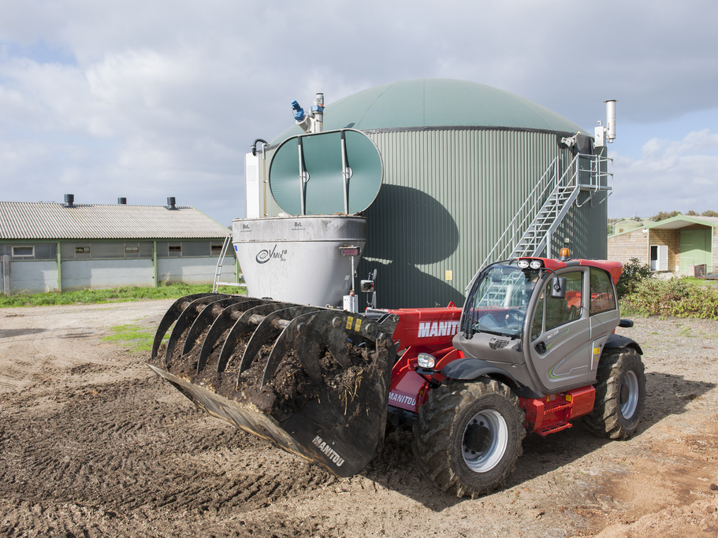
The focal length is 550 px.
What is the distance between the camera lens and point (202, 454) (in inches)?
239

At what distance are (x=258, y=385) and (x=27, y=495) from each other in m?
2.58

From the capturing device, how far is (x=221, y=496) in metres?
5.12

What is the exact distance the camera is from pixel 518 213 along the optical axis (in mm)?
16531

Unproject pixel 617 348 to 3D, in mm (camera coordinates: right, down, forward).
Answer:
(3171, 977, 6775)

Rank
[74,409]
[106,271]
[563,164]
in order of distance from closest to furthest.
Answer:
[74,409]
[563,164]
[106,271]

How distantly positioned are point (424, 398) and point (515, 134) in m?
12.7

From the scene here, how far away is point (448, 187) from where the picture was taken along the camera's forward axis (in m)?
16.0

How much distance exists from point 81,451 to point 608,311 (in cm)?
629

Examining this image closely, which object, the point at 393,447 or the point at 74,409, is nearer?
the point at 393,447

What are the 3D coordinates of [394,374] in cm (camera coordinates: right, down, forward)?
(38, 113, 592)

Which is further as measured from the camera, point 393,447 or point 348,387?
point 393,447

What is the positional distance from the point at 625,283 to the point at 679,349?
22.7ft

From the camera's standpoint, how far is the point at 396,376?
588 centimetres

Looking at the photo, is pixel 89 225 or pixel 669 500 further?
pixel 89 225

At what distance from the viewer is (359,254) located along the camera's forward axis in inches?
528

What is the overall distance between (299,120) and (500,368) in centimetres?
1264

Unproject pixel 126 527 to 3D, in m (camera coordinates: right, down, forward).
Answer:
(-1.91, 2.12, 4.51)

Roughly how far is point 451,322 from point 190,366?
9.66 feet

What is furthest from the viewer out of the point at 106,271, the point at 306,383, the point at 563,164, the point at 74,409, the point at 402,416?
the point at 106,271

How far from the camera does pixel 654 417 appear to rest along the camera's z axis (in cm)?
741

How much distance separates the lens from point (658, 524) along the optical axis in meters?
4.36

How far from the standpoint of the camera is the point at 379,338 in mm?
4962
